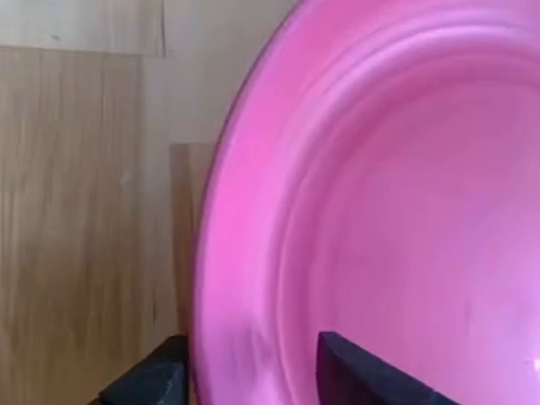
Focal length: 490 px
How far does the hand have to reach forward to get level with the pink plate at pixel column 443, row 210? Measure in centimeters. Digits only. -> 3.1
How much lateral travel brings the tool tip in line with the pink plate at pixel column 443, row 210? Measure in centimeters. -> right by 5.1
